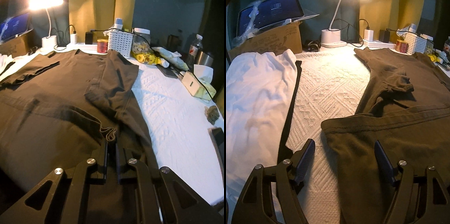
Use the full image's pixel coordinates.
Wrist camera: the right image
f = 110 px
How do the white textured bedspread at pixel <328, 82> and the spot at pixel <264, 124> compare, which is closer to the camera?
spot at pixel <264, 124>

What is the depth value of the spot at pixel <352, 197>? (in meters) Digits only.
0.076

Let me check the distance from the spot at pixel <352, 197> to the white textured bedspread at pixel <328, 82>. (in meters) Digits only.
0.186

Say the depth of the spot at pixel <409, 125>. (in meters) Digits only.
0.127

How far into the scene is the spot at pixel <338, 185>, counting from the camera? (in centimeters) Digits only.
8.8

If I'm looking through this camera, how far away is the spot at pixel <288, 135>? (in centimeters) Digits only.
12.7

